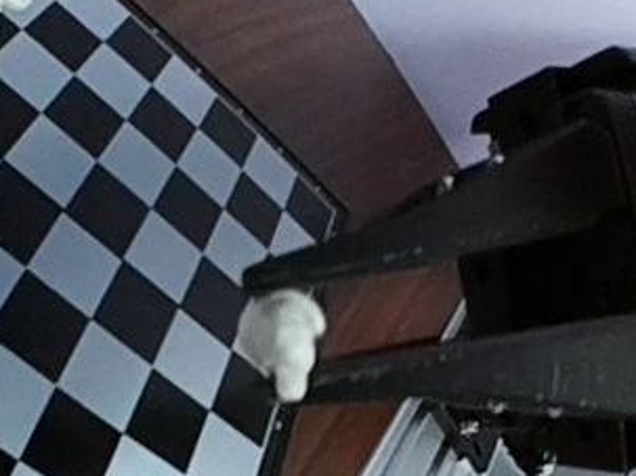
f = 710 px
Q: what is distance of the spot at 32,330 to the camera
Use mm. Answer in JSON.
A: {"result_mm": 232}
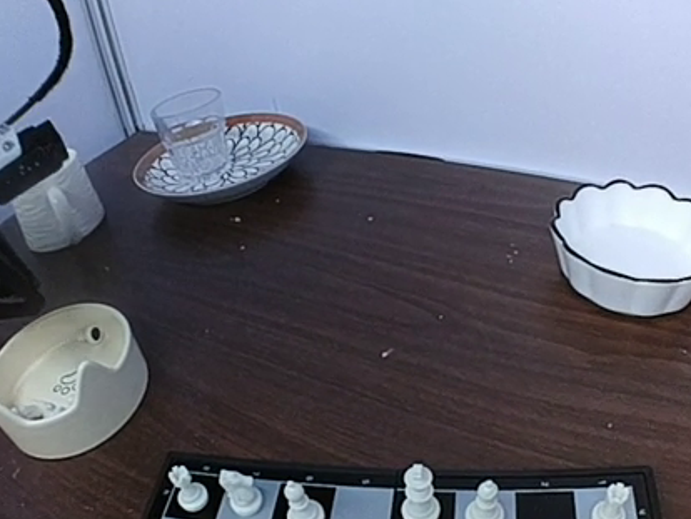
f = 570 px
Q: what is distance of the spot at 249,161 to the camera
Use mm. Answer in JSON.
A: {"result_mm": 663}
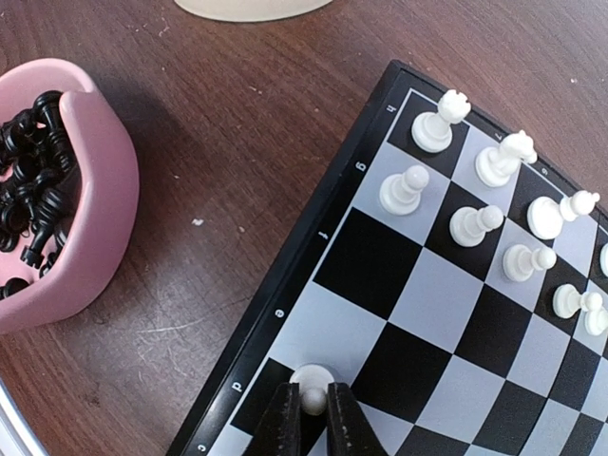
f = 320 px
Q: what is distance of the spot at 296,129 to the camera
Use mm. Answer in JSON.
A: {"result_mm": 143}
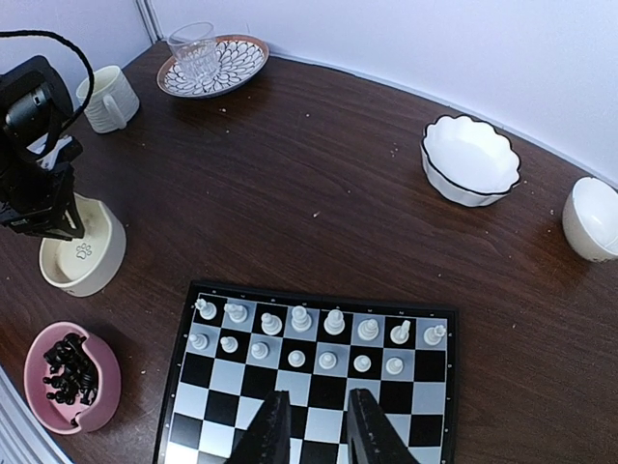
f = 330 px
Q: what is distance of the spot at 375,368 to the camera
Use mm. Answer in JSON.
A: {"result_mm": 283}
